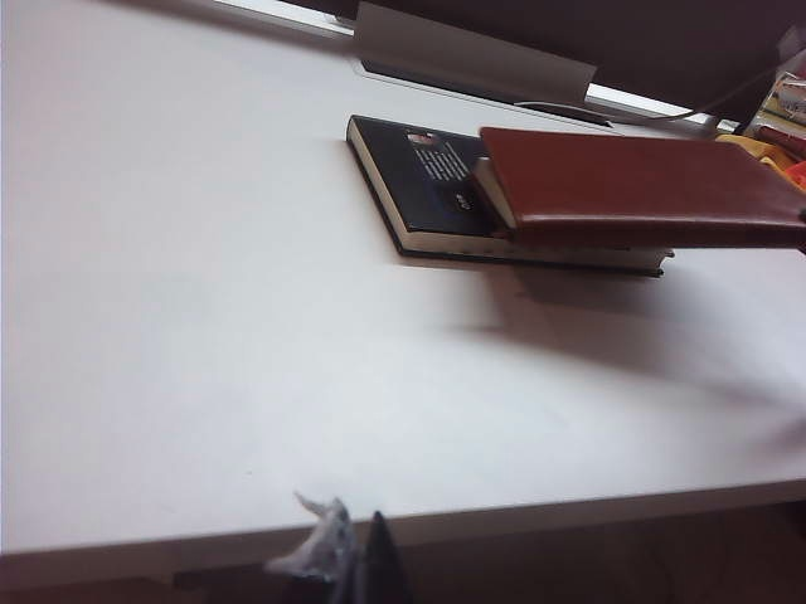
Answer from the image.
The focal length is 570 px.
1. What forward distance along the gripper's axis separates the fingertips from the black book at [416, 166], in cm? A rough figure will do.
37
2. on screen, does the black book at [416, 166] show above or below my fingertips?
Above
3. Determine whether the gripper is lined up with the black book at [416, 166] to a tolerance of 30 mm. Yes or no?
No
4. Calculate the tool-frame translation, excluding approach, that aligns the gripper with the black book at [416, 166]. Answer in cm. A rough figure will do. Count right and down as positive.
1, 4
